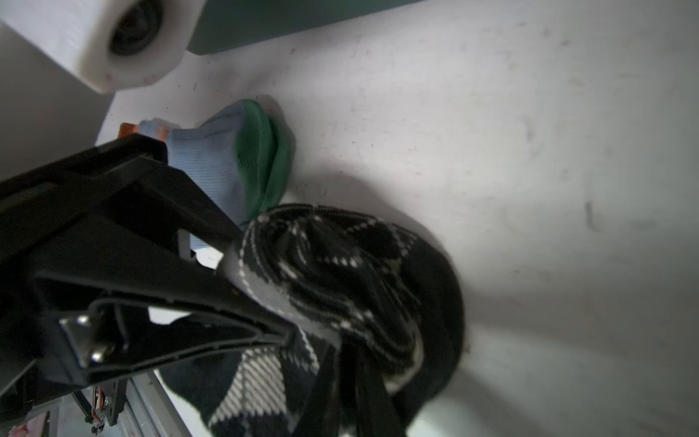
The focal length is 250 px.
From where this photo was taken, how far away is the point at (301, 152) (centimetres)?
About 14.5 cm.
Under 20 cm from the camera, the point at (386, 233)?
Yes
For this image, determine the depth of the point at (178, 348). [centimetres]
It's 9.8 cm away.
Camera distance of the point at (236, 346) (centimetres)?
About 10.0 cm.
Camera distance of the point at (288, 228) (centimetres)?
Estimated at 9.9 cm.
